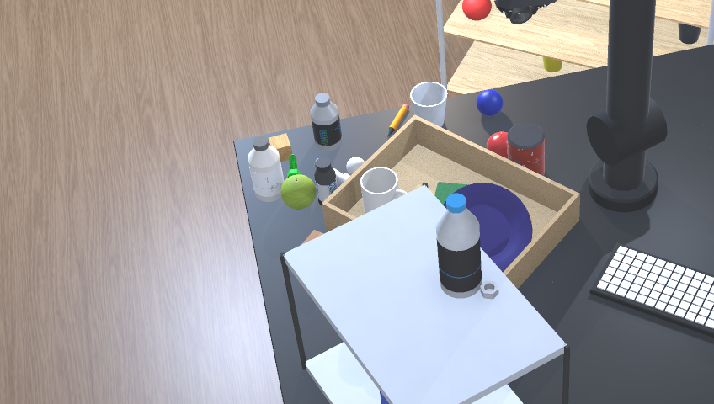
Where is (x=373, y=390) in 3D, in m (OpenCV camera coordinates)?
(0.029, 0.335, 2.513)

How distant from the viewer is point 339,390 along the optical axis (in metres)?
2.518

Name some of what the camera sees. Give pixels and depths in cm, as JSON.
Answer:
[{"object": "block", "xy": [281, 146], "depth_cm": 292.7}, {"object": "can", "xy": [527, 146], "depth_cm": 276.2}]

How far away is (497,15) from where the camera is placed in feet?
13.127

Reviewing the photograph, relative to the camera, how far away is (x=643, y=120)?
2637mm

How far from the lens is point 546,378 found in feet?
8.256

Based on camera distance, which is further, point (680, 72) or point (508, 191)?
point (680, 72)

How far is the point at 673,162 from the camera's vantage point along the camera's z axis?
112.09 inches

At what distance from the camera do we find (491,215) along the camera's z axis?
2.736m

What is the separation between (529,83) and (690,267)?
606 mm

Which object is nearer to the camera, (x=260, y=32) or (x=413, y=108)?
(x=413, y=108)

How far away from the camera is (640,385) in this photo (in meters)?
2.487

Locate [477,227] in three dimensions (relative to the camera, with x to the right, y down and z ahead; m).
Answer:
(0.185, 0.039, 2.166)

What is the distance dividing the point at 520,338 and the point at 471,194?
59.4cm

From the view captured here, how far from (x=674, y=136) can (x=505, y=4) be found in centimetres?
45.0

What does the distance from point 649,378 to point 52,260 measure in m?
1.895

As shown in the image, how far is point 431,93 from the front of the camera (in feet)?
9.758

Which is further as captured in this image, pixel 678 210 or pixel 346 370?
pixel 678 210
